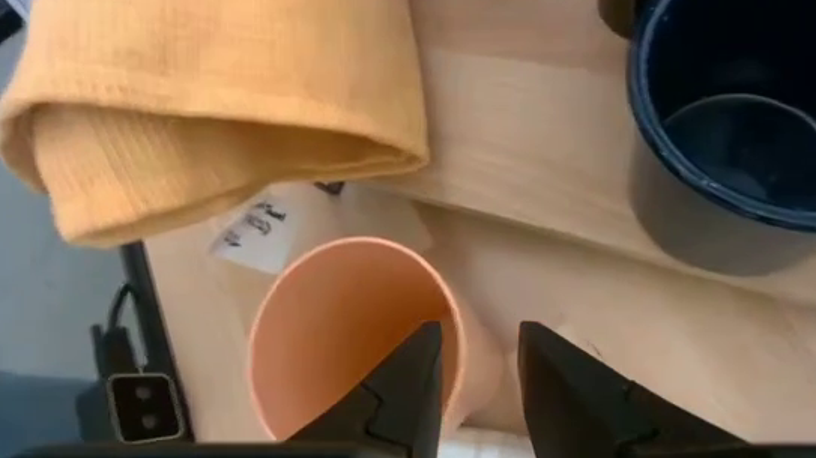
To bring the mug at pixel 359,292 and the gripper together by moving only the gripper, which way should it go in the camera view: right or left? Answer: left
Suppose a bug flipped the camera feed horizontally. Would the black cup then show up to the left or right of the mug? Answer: left
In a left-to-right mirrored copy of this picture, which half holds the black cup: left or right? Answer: left
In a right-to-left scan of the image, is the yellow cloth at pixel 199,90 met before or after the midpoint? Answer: after
